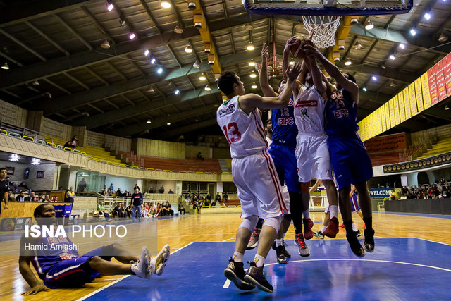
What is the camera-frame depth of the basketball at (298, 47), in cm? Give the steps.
Edges: (298, 36), (298, 58)
Real size across the line of sight ≈ 23.1 cm
Apparent size = 58 - 36 = 22 px
Focal length ≈ 310 px
Depth = focal length · real size / apparent size = 310 · 23.1 / 22 = 325.5 cm
